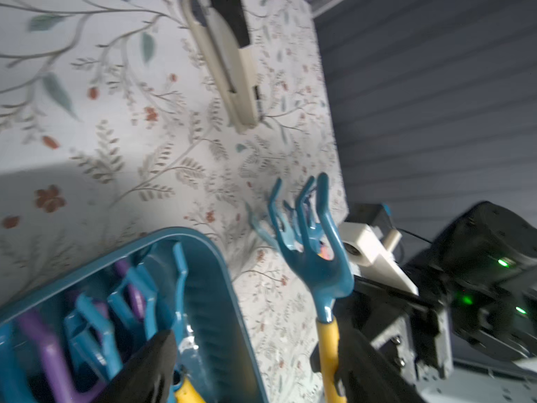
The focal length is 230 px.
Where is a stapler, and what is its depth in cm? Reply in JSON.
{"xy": [215, 18], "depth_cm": 24.7}
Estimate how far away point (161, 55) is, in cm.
23.1
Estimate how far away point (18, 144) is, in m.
0.148
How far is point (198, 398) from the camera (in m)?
0.212
